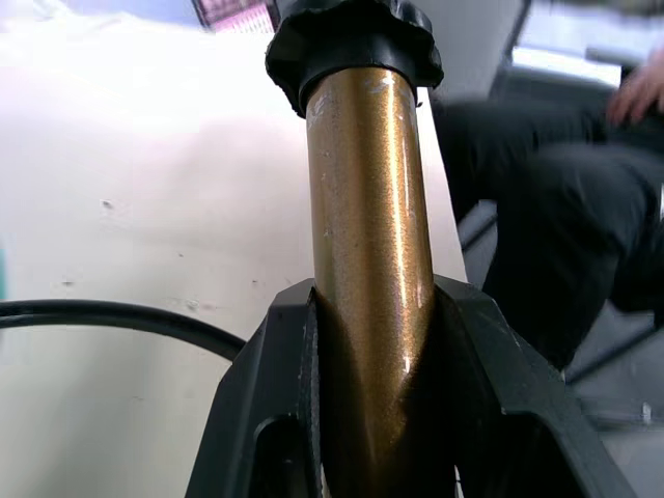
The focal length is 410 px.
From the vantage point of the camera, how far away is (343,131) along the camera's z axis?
0.081 metres

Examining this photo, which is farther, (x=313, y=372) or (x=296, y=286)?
(x=296, y=286)

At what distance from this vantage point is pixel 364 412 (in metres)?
0.069

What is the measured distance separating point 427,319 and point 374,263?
0.014m

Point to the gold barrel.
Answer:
[369,208]

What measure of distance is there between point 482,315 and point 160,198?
0.828ft

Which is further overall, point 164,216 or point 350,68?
point 164,216

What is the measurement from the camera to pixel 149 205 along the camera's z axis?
267mm

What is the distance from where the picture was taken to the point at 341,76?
0.084 metres

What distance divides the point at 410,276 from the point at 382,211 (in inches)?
0.52

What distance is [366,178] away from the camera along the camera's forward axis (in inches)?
3.06

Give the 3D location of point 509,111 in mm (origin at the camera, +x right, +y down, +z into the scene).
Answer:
(368, -281, 858)

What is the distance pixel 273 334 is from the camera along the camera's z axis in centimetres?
7.2

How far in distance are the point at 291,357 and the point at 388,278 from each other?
0.022m

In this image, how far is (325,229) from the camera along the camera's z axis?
0.081 m

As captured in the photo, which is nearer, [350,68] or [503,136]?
[350,68]

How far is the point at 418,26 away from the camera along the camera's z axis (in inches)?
3.26

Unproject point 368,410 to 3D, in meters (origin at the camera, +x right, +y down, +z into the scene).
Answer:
(0.006, 0.028, 0.069)
